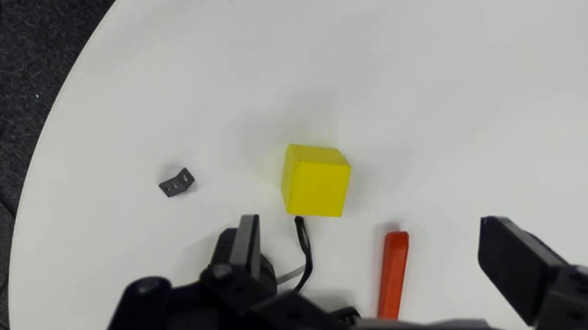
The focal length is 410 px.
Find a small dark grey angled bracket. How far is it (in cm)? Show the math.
Location: (177, 184)
Endpoints: (164, 192), (191, 175)
Size in the image = sqrt((191 - 164)**2 + (192 - 175)**2) = 32 px
Physical size ~ 3.0 cm
Depth = focal length * physical size / size in the image = 410 * 3.0 / 32 = 38.4 cm
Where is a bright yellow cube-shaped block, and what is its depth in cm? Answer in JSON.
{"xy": [316, 166], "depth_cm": 33.6}
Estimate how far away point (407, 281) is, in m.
0.452
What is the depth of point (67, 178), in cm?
36.4
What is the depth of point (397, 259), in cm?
42.1
